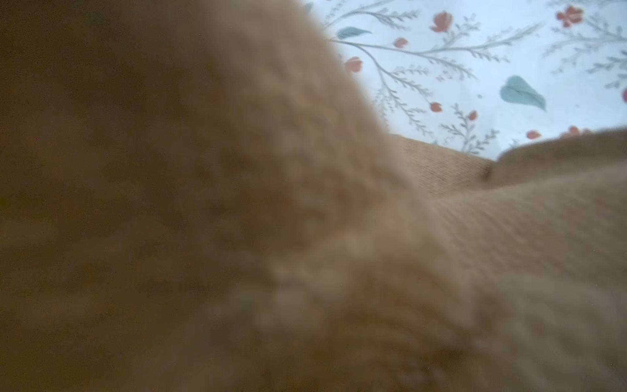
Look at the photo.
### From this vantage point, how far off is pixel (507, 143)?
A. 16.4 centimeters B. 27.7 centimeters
A. 16.4 centimeters

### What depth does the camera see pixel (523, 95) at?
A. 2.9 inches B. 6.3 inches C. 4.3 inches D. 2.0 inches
B. 6.3 inches

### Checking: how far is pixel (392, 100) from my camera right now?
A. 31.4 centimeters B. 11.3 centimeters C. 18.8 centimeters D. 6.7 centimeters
C. 18.8 centimeters

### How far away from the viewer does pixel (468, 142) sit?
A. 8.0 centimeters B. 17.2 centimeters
B. 17.2 centimeters

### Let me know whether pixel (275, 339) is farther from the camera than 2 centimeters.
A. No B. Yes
B. Yes

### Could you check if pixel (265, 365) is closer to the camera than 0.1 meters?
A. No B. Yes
B. Yes

